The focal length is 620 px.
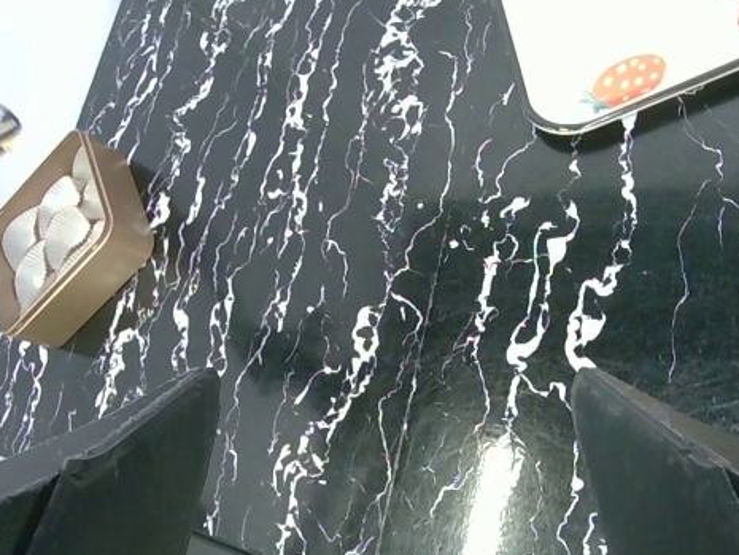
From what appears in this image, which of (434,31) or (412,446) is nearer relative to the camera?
(412,446)

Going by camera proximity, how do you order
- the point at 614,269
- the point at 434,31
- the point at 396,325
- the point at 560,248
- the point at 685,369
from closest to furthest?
the point at 685,369 → the point at 614,269 → the point at 560,248 → the point at 396,325 → the point at 434,31

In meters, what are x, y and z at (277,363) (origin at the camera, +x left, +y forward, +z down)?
(0.077, 0.528, 0.073)

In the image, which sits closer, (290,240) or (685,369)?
(685,369)

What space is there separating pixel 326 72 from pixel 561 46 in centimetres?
23.8

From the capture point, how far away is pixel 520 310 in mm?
425

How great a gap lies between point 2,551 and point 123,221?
0.621m

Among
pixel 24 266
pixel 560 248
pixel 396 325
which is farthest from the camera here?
pixel 24 266

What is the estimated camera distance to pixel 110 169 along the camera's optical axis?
0.705 m

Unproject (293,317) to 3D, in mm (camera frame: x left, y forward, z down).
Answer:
(65, 535, 34)

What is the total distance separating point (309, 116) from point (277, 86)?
6.8cm

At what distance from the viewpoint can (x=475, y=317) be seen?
44.2cm

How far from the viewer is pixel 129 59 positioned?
83.4 centimetres

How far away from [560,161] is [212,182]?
0.366 meters

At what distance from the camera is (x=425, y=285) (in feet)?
1.553

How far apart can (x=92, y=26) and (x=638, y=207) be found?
842 mm

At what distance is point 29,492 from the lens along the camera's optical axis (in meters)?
0.078

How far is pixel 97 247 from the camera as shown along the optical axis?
0.630m

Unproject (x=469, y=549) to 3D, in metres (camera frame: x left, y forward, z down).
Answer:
(-0.064, 0.390, 0.175)

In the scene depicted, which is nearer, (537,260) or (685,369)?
(685,369)

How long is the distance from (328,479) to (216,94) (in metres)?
0.447

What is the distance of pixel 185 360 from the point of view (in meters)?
0.591

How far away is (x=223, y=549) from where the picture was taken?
0.492 meters
